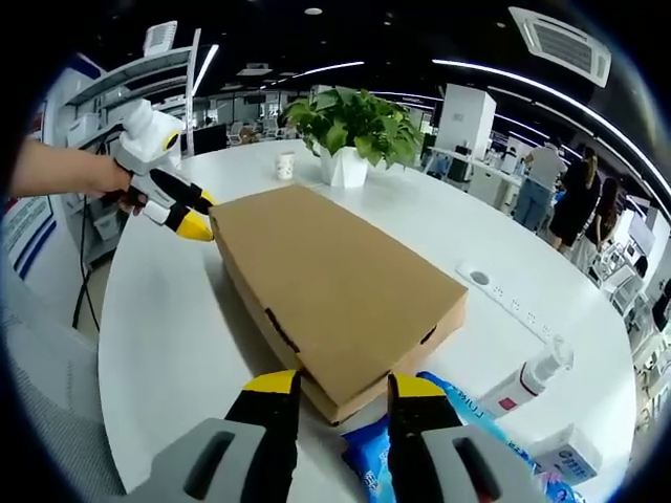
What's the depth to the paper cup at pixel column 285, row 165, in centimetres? Along the camera's viewing axis, the paper cup at pixel column 285, row 165 is 61.6 centimetres out.
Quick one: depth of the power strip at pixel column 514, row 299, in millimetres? The distance from the camera to the power strip at pixel column 514, row 299 is 315 millimetres.
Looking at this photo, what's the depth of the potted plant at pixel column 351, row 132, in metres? The camera is separated from the potted plant at pixel column 351, row 132 by 0.468 metres.
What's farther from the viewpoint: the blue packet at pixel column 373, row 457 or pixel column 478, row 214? Of the blue packet at pixel column 373, row 457 and pixel column 478, row 214, the more distant from the viewpoint is pixel column 478, row 214.
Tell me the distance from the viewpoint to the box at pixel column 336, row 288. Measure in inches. In camera coordinates, the box at pixel column 336, row 288 has a depth of 6.0 inches.
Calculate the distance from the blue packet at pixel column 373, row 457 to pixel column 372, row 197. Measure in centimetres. The straight-line distance between the blue packet at pixel column 373, row 457 and pixel column 372, row 197 is 57.4 centimetres.
